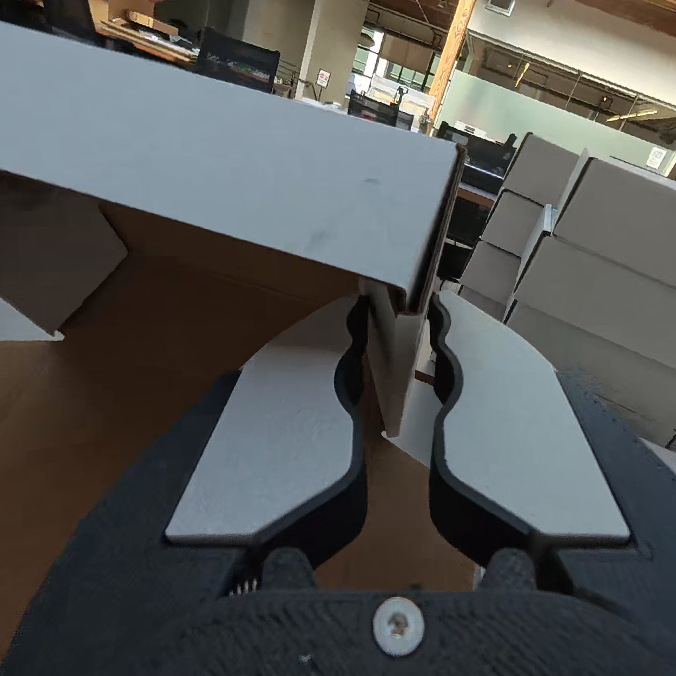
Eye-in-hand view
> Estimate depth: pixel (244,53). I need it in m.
2.448 meters.
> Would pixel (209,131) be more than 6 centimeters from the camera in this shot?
Yes.
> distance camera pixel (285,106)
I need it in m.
0.114 meters.
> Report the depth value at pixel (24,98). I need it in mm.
115 millimeters.
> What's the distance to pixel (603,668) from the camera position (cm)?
4.4 centimeters.
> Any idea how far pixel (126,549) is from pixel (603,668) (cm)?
6.2 centimeters.
